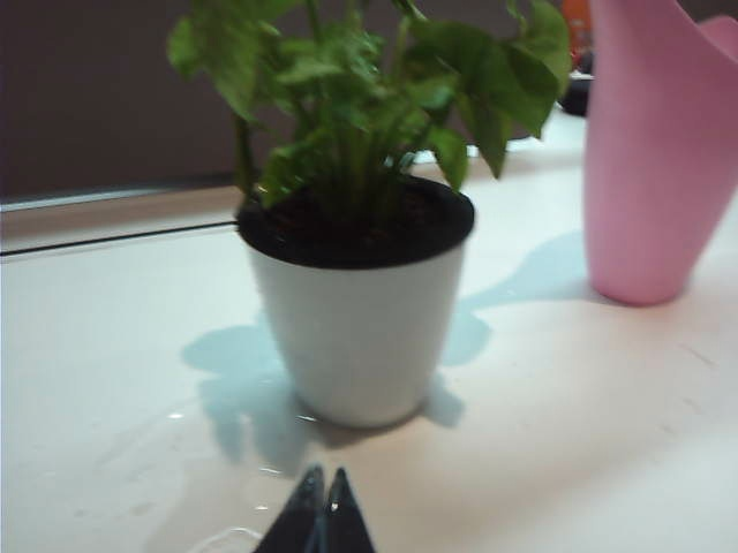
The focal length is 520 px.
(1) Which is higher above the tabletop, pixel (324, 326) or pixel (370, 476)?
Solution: Pixel (324, 326).
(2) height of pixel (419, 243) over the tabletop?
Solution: About 12.9 cm.
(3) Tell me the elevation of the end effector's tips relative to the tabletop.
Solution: About 15.9 cm.
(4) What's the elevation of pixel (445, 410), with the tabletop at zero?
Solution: About 0.0 cm.
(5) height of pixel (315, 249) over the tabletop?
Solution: About 13.0 cm.
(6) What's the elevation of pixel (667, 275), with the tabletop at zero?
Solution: About 3.3 cm.
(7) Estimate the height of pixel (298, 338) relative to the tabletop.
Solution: About 7.4 cm.
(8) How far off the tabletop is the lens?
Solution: About 23.8 cm.
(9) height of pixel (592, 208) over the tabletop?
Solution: About 8.1 cm.
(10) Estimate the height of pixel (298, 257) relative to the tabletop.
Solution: About 12.7 cm.
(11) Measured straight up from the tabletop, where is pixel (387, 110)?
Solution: About 19.6 cm.
